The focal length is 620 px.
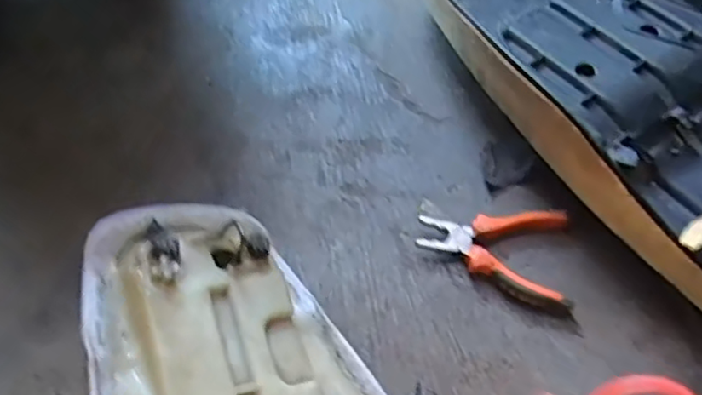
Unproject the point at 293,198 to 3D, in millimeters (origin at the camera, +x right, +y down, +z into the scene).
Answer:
(-61, 1, 657)

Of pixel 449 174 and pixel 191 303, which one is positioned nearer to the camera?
pixel 191 303

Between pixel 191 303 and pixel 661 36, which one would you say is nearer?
pixel 191 303

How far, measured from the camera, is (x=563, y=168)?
59.3 cm

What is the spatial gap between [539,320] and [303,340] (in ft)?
0.73

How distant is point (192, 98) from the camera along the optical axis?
73.6 centimetres

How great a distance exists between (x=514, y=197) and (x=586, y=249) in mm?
89

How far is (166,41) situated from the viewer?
77.2 centimetres

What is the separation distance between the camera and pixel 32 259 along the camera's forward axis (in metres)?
0.62

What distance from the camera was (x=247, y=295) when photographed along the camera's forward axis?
532 mm

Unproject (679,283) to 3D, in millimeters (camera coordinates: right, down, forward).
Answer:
(294, 77, 552)

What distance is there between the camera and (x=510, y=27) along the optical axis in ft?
2.18

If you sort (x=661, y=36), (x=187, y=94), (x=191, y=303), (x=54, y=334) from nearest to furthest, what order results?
(x=191, y=303) < (x=54, y=334) < (x=661, y=36) < (x=187, y=94)

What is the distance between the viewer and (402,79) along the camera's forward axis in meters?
0.74

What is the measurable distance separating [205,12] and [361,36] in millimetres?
206

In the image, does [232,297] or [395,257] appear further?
[395,257]

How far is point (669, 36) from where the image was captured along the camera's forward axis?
0.64 meters

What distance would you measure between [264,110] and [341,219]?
0.17 metres

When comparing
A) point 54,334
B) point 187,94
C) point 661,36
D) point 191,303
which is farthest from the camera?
point 187,94

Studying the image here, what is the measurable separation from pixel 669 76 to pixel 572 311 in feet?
0.84

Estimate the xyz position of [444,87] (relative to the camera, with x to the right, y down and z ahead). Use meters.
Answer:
(0.110, -0.130, 0.728)

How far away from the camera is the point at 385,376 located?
0.56 m

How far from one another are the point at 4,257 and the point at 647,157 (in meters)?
0.64
